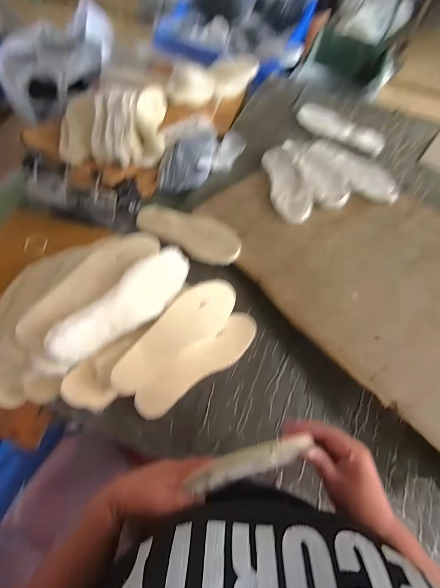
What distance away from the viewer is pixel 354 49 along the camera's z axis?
1317 mm

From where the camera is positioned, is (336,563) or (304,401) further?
(304,401)

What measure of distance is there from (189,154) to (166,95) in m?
0.284

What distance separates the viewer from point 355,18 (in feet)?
6.144

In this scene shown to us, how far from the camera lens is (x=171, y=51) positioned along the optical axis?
40.32 inches

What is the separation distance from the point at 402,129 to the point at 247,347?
87.7cm

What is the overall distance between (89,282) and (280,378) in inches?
16.14

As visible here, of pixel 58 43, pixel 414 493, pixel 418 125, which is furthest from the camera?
pixel 58 43

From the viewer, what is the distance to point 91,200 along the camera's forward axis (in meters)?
0.677

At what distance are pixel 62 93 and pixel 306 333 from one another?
1.158m

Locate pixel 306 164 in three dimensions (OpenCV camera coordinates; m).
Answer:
(0.235, -0.352, 0.788)

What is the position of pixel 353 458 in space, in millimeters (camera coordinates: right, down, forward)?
(150, 185, 327)

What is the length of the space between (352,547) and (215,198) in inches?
28.08

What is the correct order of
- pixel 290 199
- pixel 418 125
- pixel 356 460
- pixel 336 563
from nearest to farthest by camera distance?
pixel 336 563
pixel 356 460
pixel 290 199
pixel 418 125

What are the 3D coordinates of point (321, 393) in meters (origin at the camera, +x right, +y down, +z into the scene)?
(0.206, 0.202, 0.589)

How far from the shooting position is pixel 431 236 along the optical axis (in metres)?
0.648

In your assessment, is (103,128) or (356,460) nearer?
(356,460)

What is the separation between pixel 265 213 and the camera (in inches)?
28.78

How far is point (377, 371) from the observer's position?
520mm

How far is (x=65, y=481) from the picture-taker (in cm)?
94.2

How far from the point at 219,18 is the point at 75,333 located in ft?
4.169

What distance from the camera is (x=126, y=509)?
33.8cm

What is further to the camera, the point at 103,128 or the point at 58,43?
the point at 58,43
